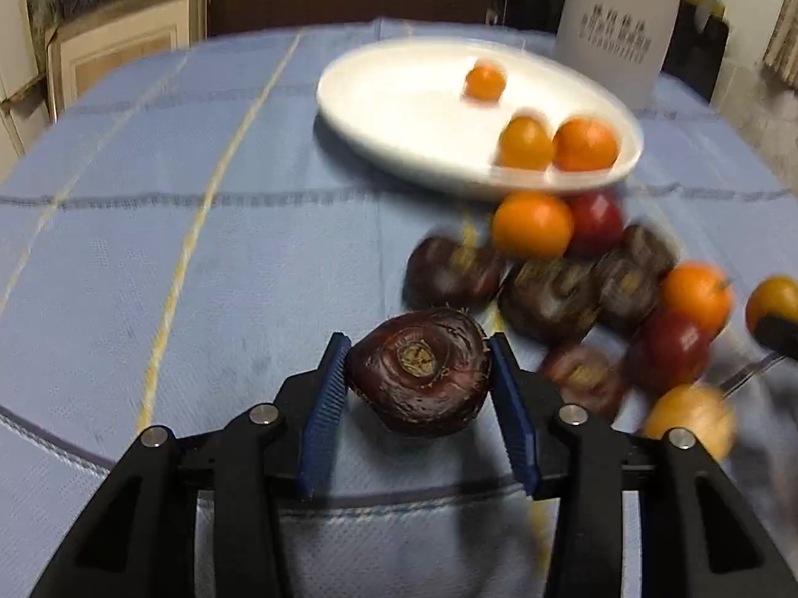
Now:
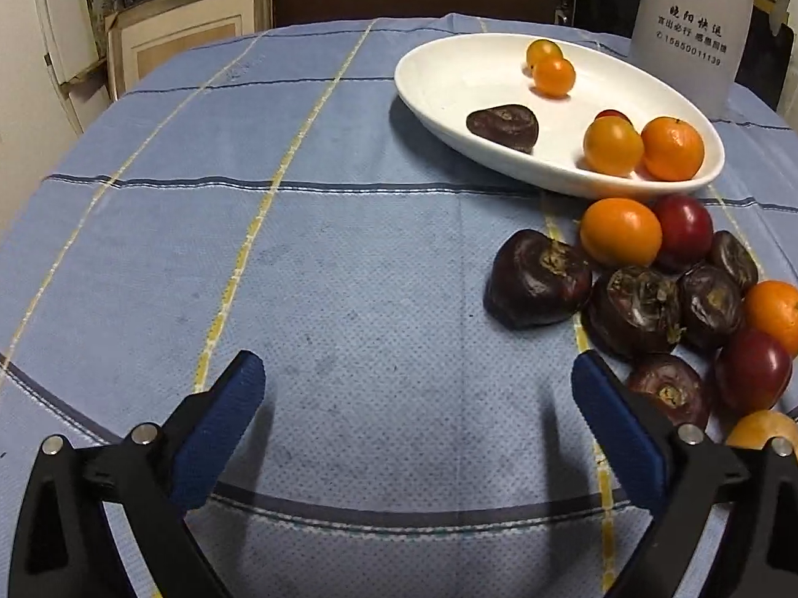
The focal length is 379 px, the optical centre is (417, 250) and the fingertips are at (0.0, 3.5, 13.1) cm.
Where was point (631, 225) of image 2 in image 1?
[539, 221]
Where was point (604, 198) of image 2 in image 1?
[517, 196]
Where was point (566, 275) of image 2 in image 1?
[475, 272]
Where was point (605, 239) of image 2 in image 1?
[515, 235]
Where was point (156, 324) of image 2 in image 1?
[107, 339]
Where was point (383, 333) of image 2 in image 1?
[311, 334]
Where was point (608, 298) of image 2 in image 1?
[517, 289]
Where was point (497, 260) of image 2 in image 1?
[410, 259]
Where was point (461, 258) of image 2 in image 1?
[381, 260]
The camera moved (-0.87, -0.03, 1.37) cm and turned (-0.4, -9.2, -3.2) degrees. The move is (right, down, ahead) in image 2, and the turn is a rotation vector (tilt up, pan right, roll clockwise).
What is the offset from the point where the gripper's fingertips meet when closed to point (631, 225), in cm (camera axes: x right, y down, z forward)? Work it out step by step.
In image 1: (539, 221)
Lens distortion: too large to triangulate
Depth ~ 15.0 cm
Right of the camera ~ 9.6 cm
Down from the camera ~ -1.1 cm
Offset = (right, down, depth) - fingertips = (9.6, -1.1, 15.0) - (0.0, 3.5, 13.1) = (9.6, -4.6, 1.9) cm
Between the fingers? no
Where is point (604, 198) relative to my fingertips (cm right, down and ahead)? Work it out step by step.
In image 1: (517, 196)
Lens distortion: too large to triangulate
Depth ~ 17.5 cm
Right of the camera ~ 9.6 cm
Down from the camera ~ -2.6 cm
Offset = (right, down, depth) - fingertips = (9.6, -2.6, 17.5) - (0.0, 3.5, 13.1) = (9.6, -6.1, 4.4) cm
Between the fingers? no
